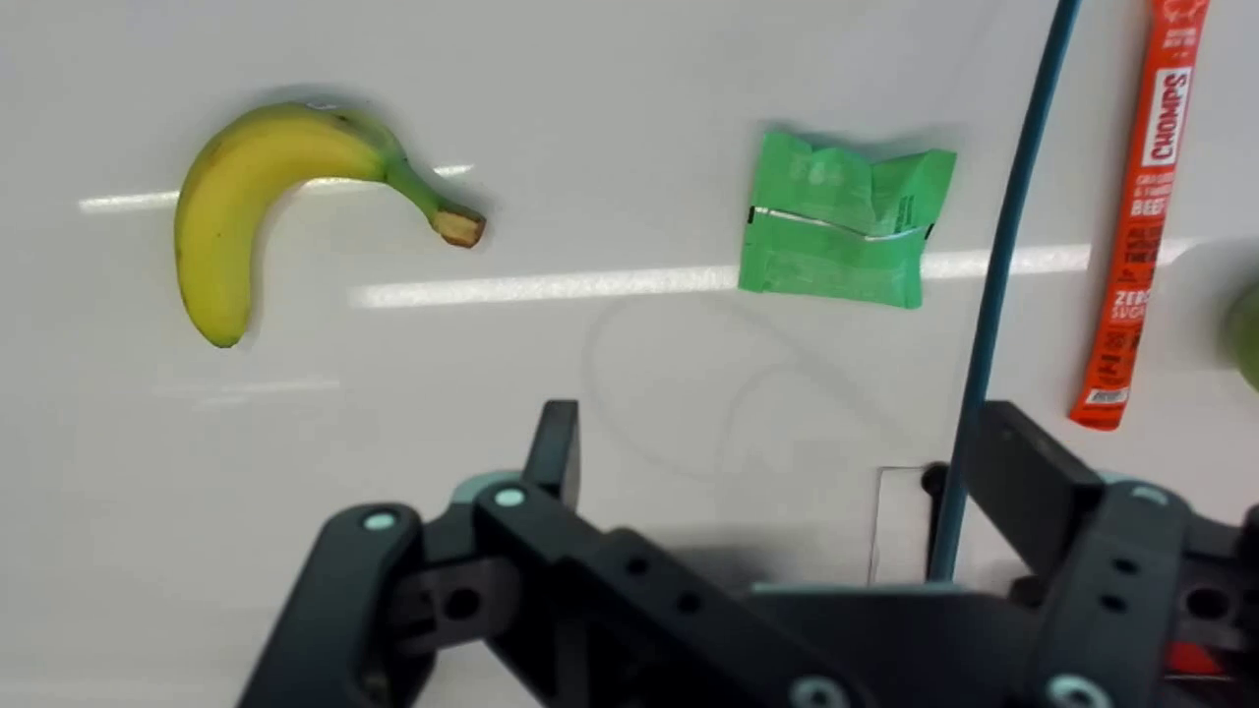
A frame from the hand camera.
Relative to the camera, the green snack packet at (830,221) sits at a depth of 38.2 centimetres.
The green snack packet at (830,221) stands 2.5 centimetres high.
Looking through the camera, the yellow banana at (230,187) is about 38.8 centimetres away.
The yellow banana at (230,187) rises 3.5 centimetres from the tabletop.
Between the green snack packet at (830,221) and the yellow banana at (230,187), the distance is 32.2 centimetres.
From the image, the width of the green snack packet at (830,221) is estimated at 9.4 centimetres.
